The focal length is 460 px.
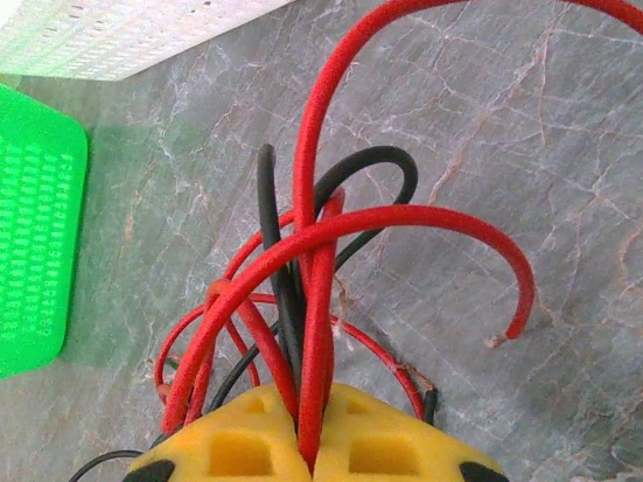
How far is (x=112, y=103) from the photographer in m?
0.338

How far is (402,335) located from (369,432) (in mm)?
84

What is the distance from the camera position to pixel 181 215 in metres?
0.257

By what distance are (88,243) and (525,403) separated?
1.059ft

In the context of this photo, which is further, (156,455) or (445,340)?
(445,340)

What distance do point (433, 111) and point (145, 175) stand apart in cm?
20.3

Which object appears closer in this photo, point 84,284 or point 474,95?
point 474,95

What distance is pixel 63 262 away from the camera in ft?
1.118

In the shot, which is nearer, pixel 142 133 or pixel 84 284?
pixel 142 133

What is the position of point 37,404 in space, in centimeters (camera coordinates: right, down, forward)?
(-24.4, 14.1, 38.7)

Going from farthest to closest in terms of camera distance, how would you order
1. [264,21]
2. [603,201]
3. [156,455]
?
[264,21] > [603,201] > [156,455]

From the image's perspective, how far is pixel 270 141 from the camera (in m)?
0.209

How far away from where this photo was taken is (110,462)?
0.939 feet

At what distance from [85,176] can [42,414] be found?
20.2 cm

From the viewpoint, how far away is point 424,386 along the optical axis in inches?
5.76

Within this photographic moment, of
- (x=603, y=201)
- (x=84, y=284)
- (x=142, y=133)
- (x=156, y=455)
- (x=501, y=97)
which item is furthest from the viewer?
(x=84, y=284)

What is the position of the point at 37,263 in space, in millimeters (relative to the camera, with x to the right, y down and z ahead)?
(-203, 16, 322)

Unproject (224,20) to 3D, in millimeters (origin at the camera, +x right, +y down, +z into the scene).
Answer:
(-44, -101, 208)

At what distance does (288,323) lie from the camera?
0.068 meters

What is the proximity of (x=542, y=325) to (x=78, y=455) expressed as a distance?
33.1 cm

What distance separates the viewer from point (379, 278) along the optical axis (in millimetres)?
162

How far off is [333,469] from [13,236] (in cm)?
32.5

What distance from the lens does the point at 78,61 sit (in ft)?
0.824
